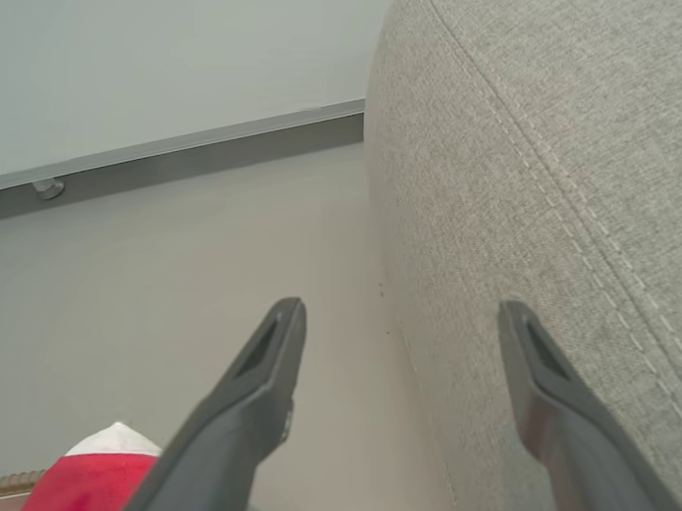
Give me the direct distance from point <349, 13> to point <586, 250>. A rough figure will do. Use a full sentence. -> In the real scene, point <349, 13> and point <586, 250> are separated by 49 cm, point to point.
From where this photo was taken, how far away is point <207, 445>? A rough figure will do. Use a full sentence. -> The z-distance from the camera to point <207, 445> is 7 cm.
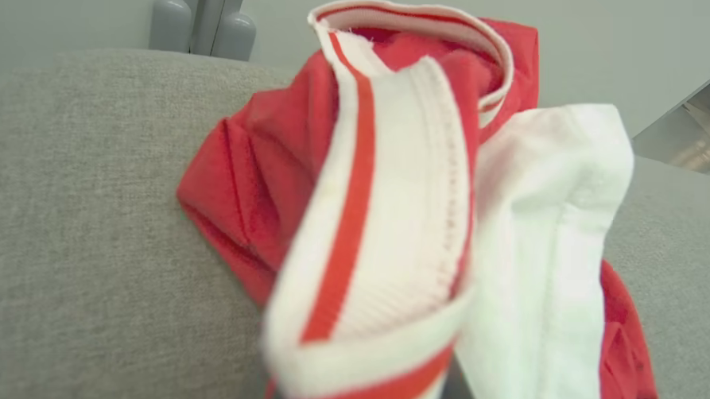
Give me the direct distance from point <640, 239> to point <665, 42>. A rough figure will do. Use a full sentence. -> In the real scene, point <640, 239> and point <665, 42> are separated by 56 cm, point to point.
From where this photo was taken, how far away is point <108, 203>? A rough figure will do. Use a full sentence. -> The z-distance from the camera to point <108, 203> is 12 cm.
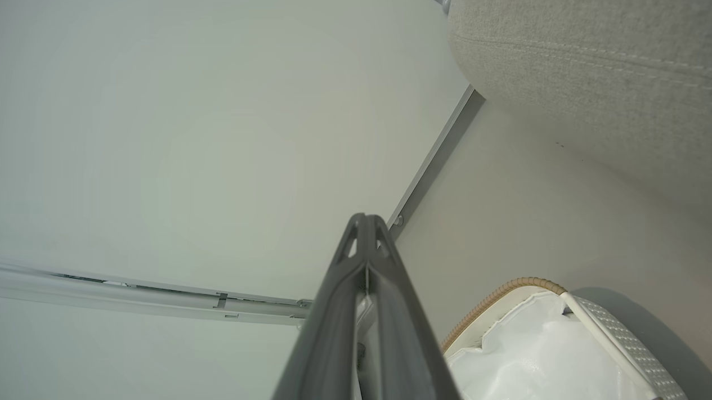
Give me the direct distance from point <273, 358> to point <93, 46>. A rough figure will do. Use a full sentence. -> In the real scene, point <273, 358> and point <93, 46> are separated by 79 cm, point to point.
From where this photo was taken, how far away is point <557, 94>? A rough figure will do. Use a full sentence. -> The z-distance from the camera to point <557, 94> is 21 cm.
